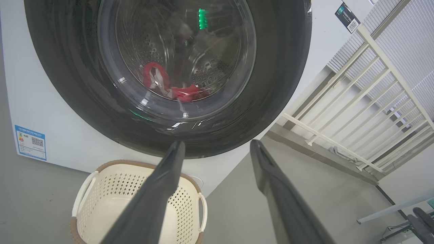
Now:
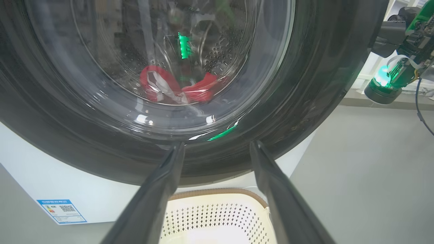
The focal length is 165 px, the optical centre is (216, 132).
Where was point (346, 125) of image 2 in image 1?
[286, 163]
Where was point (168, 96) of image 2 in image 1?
[159, 87]
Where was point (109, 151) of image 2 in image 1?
[105, 108]
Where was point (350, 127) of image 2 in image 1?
[288, 166]
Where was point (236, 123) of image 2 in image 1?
[199, 123]
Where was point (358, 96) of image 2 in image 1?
[305, 145]
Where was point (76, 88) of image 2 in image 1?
[102, 58]
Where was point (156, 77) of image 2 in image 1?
[156, 72]
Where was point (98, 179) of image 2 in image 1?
[79, 127]
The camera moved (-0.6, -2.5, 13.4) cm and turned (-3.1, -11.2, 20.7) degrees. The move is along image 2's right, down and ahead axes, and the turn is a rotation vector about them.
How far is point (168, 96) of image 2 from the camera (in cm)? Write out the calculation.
Match in image 1: (159, 87)
Lens distortion: small
With the camera's turn undone = (159, 87) rotated by (3.1, 11.2, -20.7) degrees = (179, 97)
Shift in x = 179 - 168 = 11 px
Pixels from centre = 179 - 216 = -37 px
Depth = (focal length · move right - pixels from centre · move ahead) / shift = (165 · (-0.6) - (-37) · 13.4) / 11 = (-99 - (-495.8)) / 11 = 396.8 / 11 = 36.1 cm
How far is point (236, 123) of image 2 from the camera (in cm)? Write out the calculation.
Match in image 1: (199, 123)
Lens distortion: small
With the camera's turn undone = (199, 123) rotated by (3.1, 11.2, -20.7) degrees = (227, 115)
Shift in x = 227 - 236 = -9 px, too small to triangulate
Estimated depth ≈ 29.0 cm
